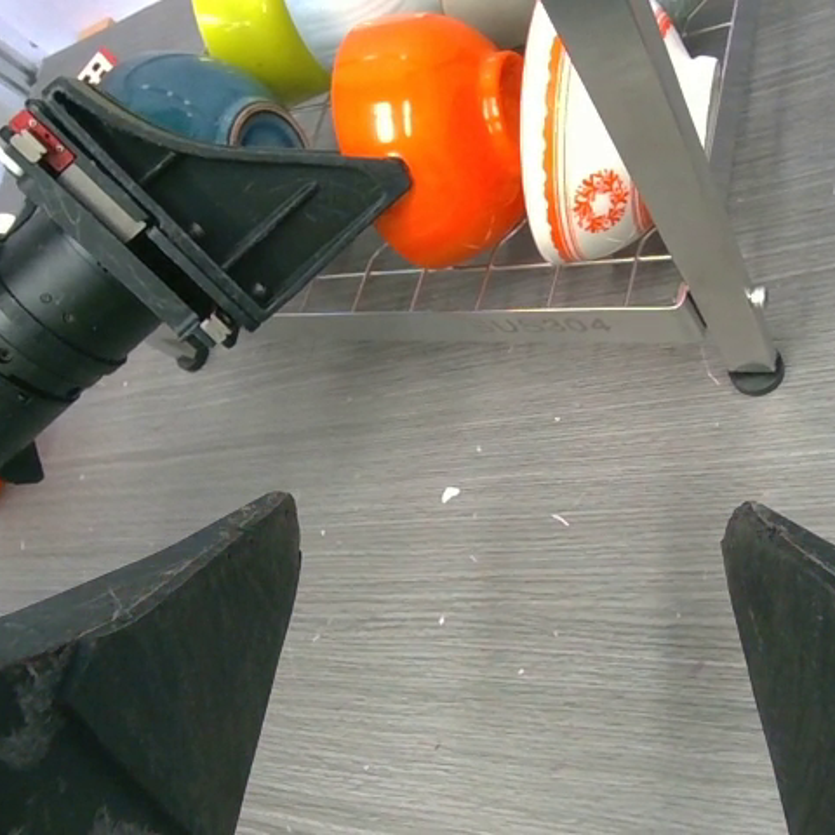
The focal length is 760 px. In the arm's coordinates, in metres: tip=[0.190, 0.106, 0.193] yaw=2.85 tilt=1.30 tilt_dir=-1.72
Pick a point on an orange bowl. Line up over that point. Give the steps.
Orange bowl: pixel (423, 82)
Spot straight below the gripper: (729, 626)
Gap right in the image ≈ -0.066 m
Gap up in the image ≈ 0.195 m
Image right, in the arm's axes = (cos(yaw), sin(yaw)) = (cos(2.85), sin(2.85)) = (-0.958, 0.287)
Image up, in the arm's axes = (-sin(yaw), cos(yaw)) = (-0.287, -0.958)
Move = gap right × image right + gap up × image up = -0.066 × (-0.958, 0.287) + 0.195 × (-0.287, -0.958) = (0.007, -0.206) m
New position = tip + move = (0.190, 0.106) + (0.007, -0.206) = (0.197, -0.100) m
Distance to move = √(0.007² + (-0.206)²) = 0.206 m
Lined up already (within 0.02 m)? 0.206 ≥ 0.02, so no
